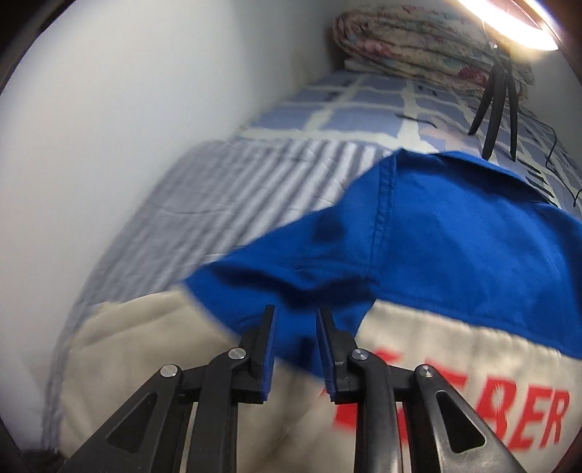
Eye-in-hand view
Operator: I need to know which of the spot at (446,169) and the spot at (360,103) is farther from the camera.
Robot: The spot at (360,103), it's more distant.
Operator: I need the actual distance from the spot at (446,169) to the spot at (163,213), not the on-screen one. Use mm. A rough figure will do.
Robot: About 328 millimetres apart.
Operator: I need the depth offset of the spot at (393,170) relative to the spot at (412,272), please. Use mm. A rough figure will do.
Robot: Estimated 31 millimetres.
Operator: Work out whether the spot at (371,129) or the spot at (163,213) is the more distant one.
Robot: The spot at (371,129) lies farther out.
Operator: Please determine how far apart the spot at (187,186) and the spot at (393,170) are. Use mm. A rough figure will do.
Robot: ~245 millimetres
Operator: The spot at (187,186) — depth (mm)? A rough figure will do.
Robot: 265 millimetres.
Operator: Kindly provide the distance between the spot at (371,129) and the spot at (360,103). Use mm. A rough figure will do.
Robot: Roughly 138 millimetres in a straight line.
